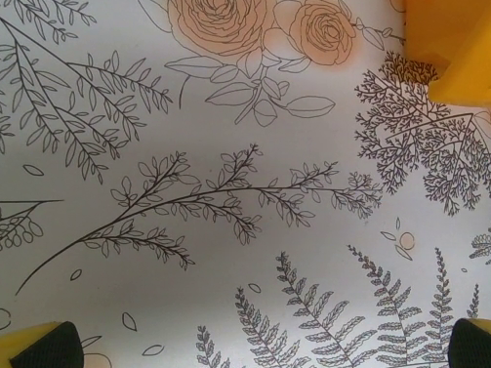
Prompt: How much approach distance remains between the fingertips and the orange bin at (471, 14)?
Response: I'd say 0.066 m.

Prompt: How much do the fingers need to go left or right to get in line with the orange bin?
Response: I'd say 0.067 m to the right.

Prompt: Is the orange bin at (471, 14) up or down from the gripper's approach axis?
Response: You'd move up.

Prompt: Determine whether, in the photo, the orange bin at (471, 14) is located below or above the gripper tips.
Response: The orange bin at (471, 14) appears above the gripper tips in the photo.

